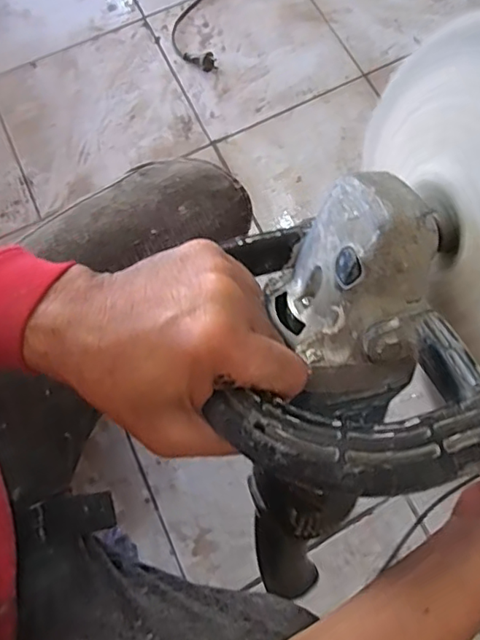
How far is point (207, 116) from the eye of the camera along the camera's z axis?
0.901 m

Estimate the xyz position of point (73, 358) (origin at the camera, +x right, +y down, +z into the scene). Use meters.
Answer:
(-0.076, 0.015, 0.275)

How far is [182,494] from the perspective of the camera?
80.7 centimetres

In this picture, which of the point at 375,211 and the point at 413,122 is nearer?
the point at 375,211

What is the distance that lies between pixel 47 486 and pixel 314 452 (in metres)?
0.343

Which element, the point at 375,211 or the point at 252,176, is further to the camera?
the point at 252,176

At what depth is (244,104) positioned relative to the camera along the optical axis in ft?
2.948

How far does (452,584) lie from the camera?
0.352m

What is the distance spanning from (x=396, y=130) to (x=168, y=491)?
60.6cm

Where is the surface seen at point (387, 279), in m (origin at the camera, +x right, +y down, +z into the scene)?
(0.081, -0.024, 0.294)

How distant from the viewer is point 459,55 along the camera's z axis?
301 mm

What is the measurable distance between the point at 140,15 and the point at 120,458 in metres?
0.751

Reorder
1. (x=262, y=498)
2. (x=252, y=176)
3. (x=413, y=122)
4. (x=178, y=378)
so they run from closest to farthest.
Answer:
1. (x=178, y=378)
2. (x=413, y=122)
3. (x=262, y=498)
4. (x=252, y=176)

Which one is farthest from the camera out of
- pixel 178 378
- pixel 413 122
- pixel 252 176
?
pixel 252 176

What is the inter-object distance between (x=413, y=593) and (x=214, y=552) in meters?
0.451

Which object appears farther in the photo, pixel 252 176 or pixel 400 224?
pixel 252 176

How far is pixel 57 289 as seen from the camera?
0.963ft

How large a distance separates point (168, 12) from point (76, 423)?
0.767 meters

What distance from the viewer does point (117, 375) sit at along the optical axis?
26.9cm

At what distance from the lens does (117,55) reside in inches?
36.98

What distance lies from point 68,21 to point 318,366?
93.0cm

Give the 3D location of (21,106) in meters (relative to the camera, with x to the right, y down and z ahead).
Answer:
(-0.365, -0.367, 0.915)

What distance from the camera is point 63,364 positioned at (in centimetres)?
27.9
